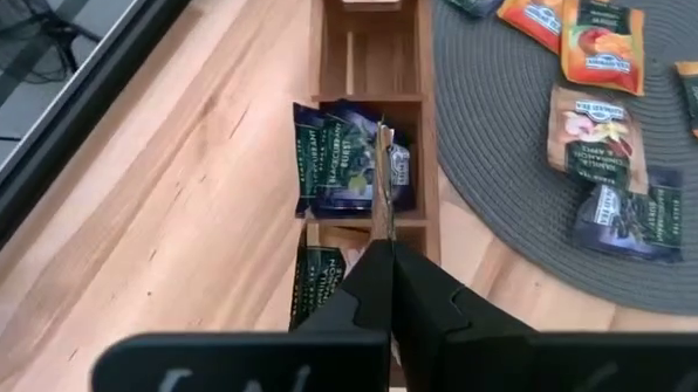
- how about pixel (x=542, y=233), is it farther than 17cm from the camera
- Yes.
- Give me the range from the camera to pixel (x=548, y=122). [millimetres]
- 275mm.
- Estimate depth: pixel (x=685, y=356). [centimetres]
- 3.4cm.
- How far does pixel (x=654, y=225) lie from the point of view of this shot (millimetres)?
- 253mm.
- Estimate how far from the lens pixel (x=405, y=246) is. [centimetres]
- 9.9cm.
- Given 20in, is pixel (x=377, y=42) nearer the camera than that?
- Yes.
